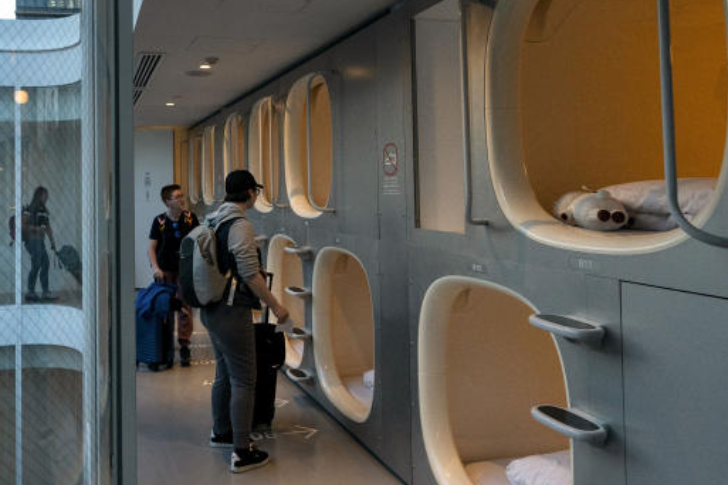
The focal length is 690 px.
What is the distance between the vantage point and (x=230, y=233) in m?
3.62

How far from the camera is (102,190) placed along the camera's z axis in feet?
4.00

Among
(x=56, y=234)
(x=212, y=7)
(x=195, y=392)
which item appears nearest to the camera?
(x=56, y=234)

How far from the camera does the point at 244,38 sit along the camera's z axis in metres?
4.32

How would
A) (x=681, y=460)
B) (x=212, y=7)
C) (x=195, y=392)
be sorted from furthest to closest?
(x=195, y=392) → (x=212, y=7) → (x=681, y=460)

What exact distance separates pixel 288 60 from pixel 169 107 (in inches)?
124

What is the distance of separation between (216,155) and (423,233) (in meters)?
5.45

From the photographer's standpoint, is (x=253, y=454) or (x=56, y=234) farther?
(x=253, y=454)

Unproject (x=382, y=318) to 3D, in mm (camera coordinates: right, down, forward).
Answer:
(80, 414, 3977)

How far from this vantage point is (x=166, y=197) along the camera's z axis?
518 cm

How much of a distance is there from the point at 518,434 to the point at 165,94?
15.8ft

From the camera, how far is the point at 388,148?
3792 mm

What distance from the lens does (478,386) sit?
3654 millimetres

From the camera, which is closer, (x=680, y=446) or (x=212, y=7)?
(x=680, y=446)

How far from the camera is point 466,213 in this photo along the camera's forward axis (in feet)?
9.65

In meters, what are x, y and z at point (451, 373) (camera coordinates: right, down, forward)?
(0.40, 0.63, 3.54)

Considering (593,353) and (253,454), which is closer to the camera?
(593,353)

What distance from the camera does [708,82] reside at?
3812mm

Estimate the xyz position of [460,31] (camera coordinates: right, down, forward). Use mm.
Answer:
(393, -887, 2899)

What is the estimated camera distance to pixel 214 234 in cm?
361

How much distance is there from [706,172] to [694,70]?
1.82 ft

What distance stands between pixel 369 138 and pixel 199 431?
2129 millimetres

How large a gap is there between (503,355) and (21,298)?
3.18 meters
